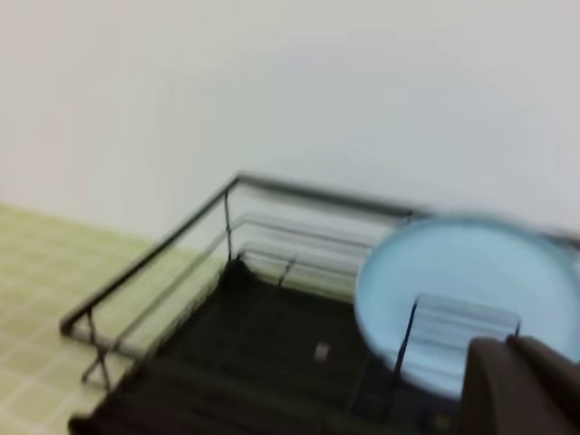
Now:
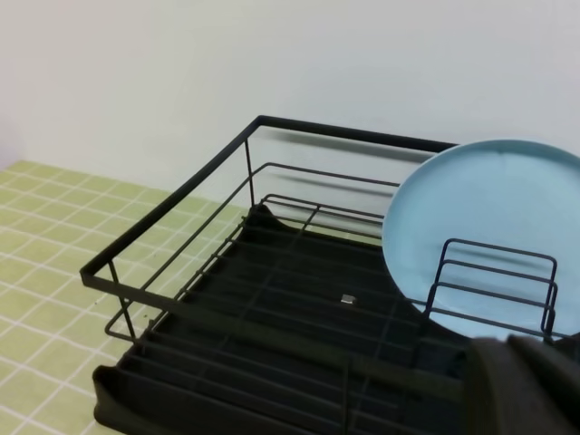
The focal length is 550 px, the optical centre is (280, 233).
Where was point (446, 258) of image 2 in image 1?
[415, 317]
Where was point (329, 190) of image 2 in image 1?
[305, 247]
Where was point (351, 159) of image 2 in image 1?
[326, 219]
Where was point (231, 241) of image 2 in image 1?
[208, 293]
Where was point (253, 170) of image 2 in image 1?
[231, 227]
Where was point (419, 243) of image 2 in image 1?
[390, 302]
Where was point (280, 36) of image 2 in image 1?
[265, 103]
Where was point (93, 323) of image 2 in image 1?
[69, 369]
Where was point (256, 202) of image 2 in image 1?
[233, 257]
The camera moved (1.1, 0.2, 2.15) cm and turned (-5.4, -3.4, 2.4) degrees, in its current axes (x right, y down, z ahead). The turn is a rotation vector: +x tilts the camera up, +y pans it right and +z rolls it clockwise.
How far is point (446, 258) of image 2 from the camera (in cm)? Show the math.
Same point in image 1: (415, 317)
Lens distortion: small
Without the rotation = (415, 317) rotated by (5.4, 3.4, -2.4) degrees = (451, 259)
Disparity in x = 451 − 446 = 5 px, too small to triangulate
Depth ≈ 46.6 cm
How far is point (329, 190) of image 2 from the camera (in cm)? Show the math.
Same point in image 1: (305, 247)
Lens distortion: small
Without the rotation = (305, 247) rotated by (5.4, 3.4, -2.4) degrees = (337, 193)
Disparity in x = 337 − 329 = 8 px, too small to triangulate
Depth ≈ 60.9 cm
